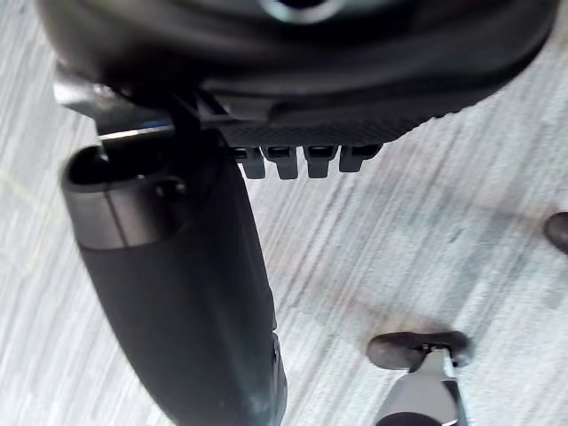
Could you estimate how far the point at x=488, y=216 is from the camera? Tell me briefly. Around 46.9 centimetres.
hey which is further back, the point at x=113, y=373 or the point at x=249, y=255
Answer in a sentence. That's the point at x=113, y=373.
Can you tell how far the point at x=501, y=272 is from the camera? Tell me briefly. Roughly 45.8 centimetres.
